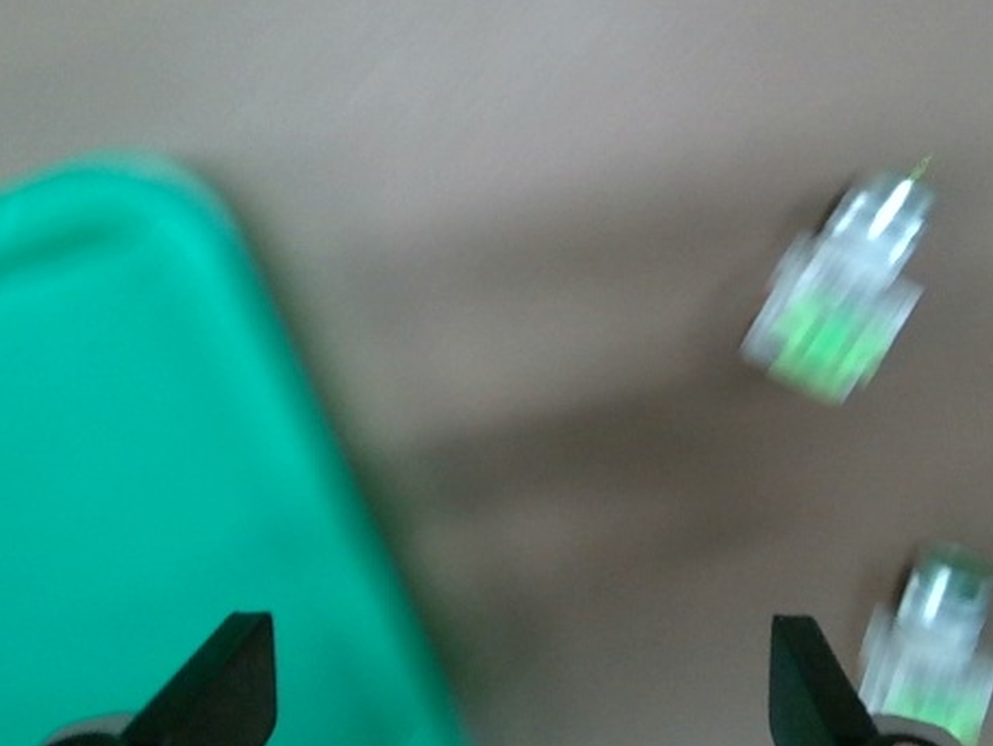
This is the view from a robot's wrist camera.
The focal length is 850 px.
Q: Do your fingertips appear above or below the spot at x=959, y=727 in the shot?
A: above
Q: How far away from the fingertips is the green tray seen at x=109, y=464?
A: 7.8 inches
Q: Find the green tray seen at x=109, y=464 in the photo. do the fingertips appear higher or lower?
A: lower
